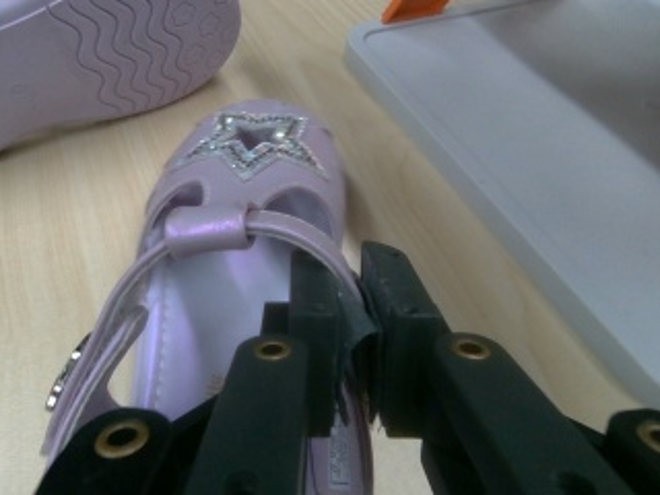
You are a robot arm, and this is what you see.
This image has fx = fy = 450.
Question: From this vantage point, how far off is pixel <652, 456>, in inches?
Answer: 2.1in

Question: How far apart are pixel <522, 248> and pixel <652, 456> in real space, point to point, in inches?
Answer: 5.2in

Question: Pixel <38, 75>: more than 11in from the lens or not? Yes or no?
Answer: no

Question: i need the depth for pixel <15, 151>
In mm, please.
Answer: 191mm

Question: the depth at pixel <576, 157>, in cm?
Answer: 20.8cm

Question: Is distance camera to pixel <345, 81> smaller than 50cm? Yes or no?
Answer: yes

